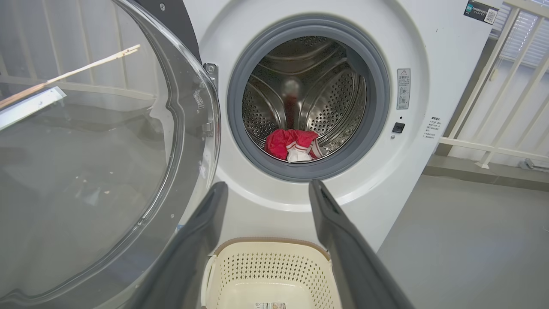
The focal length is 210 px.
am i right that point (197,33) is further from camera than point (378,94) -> Nope.
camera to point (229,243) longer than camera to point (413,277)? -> Nope.
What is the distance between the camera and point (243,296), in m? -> 0.514
